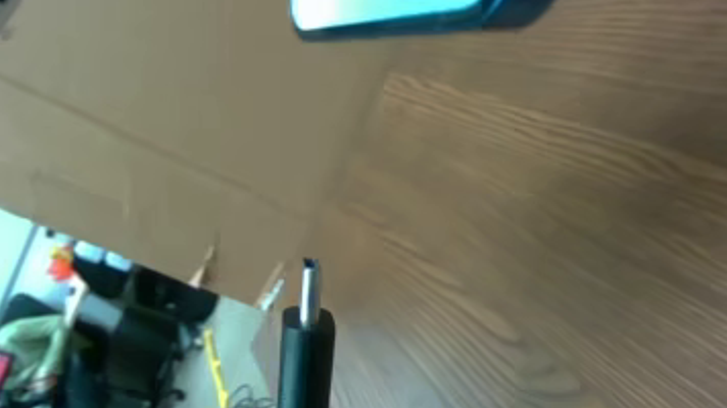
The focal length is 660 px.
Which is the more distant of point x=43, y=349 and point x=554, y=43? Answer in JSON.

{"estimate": "point x=43, y=349"}

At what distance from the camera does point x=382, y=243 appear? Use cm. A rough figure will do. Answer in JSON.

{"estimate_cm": 72}

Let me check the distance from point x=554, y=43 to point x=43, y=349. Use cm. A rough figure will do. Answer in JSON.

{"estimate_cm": 326}

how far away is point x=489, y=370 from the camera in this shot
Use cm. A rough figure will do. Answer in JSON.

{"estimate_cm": 51}

